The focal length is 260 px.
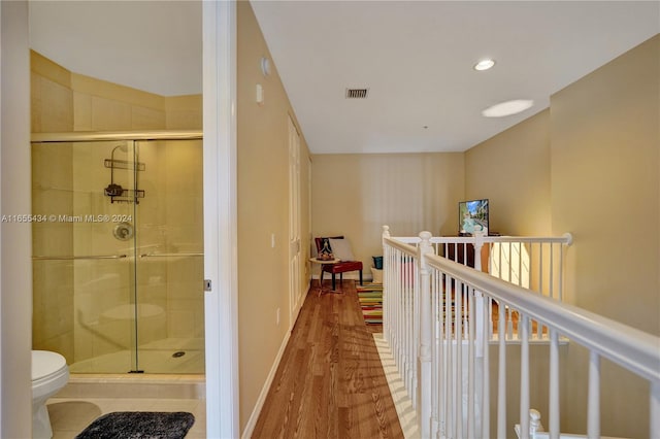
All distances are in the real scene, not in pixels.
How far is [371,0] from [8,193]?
1859mm

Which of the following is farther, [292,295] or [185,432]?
[292,295]

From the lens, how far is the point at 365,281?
4.93m

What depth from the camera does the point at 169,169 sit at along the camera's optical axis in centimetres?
236

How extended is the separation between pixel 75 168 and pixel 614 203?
437 cm

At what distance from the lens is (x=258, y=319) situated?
1633mm

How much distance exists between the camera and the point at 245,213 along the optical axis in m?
1.45

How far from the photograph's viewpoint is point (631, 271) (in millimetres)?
2023

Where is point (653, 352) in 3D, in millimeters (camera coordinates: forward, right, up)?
(397, 495, -204)

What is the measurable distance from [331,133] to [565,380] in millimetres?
3920

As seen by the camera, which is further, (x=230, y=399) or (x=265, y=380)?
(x=265, y=380)

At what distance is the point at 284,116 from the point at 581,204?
9.68 feet

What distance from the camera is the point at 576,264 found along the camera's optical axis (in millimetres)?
2467

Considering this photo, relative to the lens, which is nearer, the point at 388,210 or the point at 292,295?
the point at 292,295

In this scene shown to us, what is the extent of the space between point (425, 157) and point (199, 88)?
4.27m

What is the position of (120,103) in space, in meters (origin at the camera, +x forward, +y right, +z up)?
(2.27, -1.84, 1.02)

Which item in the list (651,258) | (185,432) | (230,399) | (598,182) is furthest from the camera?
(598,182)

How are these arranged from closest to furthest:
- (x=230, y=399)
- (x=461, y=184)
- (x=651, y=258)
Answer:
(x=230, y=399)
(x=651, y=258)
(x=461, y=184)

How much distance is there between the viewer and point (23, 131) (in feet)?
1.69

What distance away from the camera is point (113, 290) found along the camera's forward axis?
87.6 inches

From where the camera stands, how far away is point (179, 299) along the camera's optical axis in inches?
93.4

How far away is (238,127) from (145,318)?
78.6 inches

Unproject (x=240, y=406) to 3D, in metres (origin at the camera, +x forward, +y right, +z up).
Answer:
(1.30, -0.45, -0.94)
